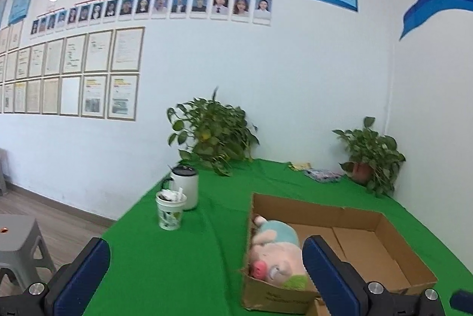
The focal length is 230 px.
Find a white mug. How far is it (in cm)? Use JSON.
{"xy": [186, 185], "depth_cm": 66.0}
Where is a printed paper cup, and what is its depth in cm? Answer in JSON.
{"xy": [169, 210], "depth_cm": 55.1}
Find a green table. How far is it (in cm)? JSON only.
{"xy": [175, 286], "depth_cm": 38.3}
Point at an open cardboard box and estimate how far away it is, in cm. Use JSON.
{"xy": [372, 232], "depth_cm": 60.9}
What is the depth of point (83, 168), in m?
1.716
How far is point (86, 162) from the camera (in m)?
1.697
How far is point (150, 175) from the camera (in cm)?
160.5
